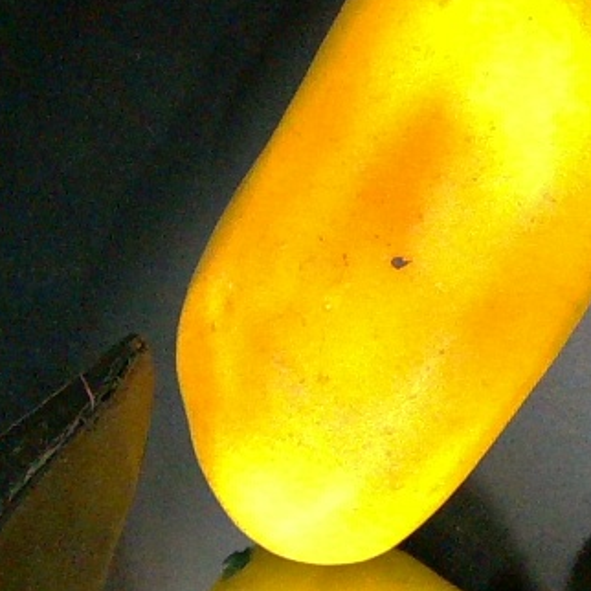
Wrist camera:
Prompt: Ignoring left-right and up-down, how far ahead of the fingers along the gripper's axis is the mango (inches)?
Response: 0.6

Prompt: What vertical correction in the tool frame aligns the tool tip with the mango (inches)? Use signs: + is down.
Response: -0.6

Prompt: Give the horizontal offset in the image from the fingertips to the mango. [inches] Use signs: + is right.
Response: -0.2

